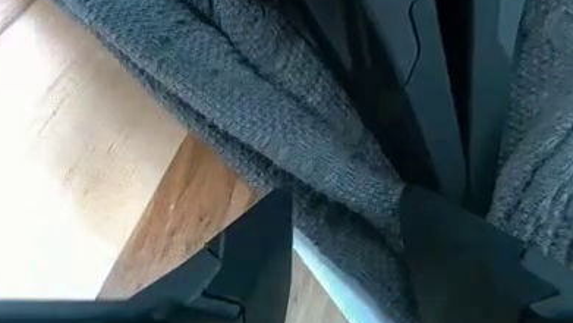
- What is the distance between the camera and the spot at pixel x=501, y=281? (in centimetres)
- I'd say 6.4 centimetres.
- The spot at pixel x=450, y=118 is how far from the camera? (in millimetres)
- Looks like 99 millimetres.
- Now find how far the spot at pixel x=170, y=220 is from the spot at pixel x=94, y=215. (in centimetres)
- Roughly 1.9 centimetres in a straight line.
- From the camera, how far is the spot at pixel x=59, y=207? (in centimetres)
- 12.3 centimetres, roughly.
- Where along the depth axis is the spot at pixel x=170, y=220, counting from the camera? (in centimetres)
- 12.4 centimetres from the camera.
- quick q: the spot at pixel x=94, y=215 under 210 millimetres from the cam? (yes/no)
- Yes.
